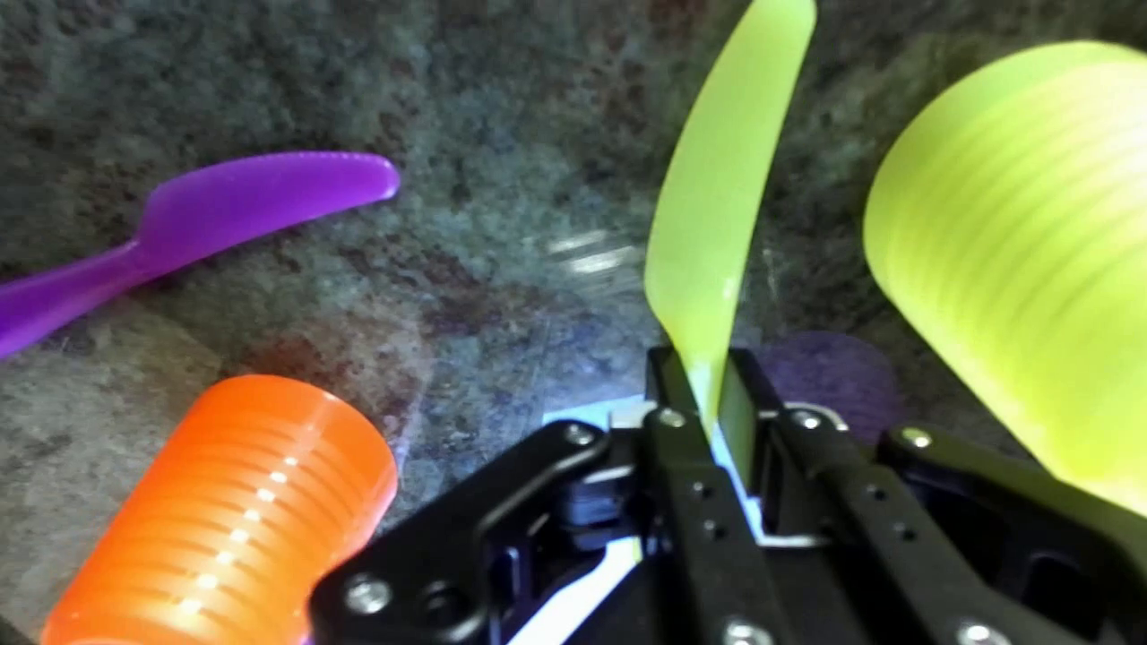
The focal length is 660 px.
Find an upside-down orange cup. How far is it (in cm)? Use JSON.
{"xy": [232, 519], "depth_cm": 18.1}
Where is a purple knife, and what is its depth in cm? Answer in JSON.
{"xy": [242, 205], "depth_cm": 18.2}
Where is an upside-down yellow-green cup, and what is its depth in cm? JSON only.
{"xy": [1031, 260], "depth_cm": 11.3}
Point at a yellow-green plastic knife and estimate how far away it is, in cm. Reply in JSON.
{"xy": [725, 196], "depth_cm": 14.6}
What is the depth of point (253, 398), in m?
0.211
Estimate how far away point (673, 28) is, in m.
0.151
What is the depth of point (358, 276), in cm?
19.5
